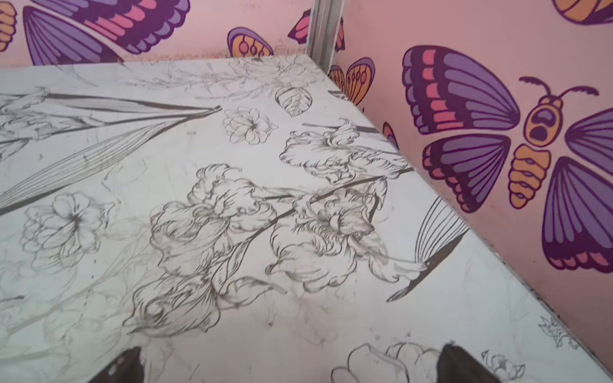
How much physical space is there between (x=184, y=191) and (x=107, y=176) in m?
0.064

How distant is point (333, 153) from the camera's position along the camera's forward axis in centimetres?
31.0

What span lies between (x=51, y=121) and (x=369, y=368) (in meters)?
0.333

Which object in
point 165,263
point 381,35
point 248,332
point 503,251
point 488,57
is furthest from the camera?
point 381,35

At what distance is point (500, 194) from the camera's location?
29.8 centimetres

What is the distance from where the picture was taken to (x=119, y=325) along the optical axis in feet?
0.550

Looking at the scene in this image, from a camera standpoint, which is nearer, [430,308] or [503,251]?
[430,308]

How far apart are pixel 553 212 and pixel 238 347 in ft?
0.868

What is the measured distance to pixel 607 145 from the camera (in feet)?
0.730

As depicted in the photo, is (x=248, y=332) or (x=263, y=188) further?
(x=263, y=188)

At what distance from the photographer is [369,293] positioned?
209 millimetres

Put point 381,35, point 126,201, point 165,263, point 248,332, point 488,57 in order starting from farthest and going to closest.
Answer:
point 381,35 → point 488,57 → point 126,201 → point 165,263 → point 248,332

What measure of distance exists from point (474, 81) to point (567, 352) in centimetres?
21.6

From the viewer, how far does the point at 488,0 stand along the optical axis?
274 mm

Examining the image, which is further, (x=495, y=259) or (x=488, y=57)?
(x=488, y=57)

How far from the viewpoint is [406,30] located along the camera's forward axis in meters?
0.360

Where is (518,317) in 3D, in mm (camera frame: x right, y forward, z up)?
(143, 215, -80)

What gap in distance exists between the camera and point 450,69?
12.56 inches

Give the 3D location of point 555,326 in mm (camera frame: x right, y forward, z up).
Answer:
(167, 214, -85)

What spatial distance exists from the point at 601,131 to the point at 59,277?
0.372 m

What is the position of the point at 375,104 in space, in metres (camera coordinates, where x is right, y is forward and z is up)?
(0.095, 0.434, 0.114)

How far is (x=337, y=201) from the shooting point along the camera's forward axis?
264 mm

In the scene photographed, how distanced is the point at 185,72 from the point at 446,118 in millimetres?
311
